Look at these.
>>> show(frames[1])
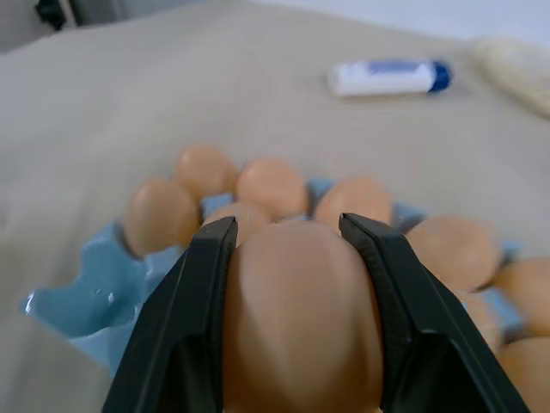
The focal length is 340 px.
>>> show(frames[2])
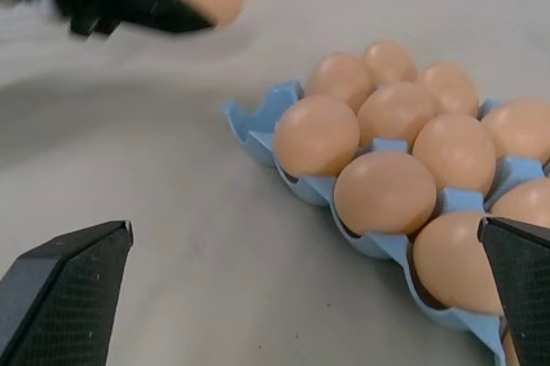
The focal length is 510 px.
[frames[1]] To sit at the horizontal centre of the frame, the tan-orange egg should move right.
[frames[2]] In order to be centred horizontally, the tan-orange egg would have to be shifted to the left.
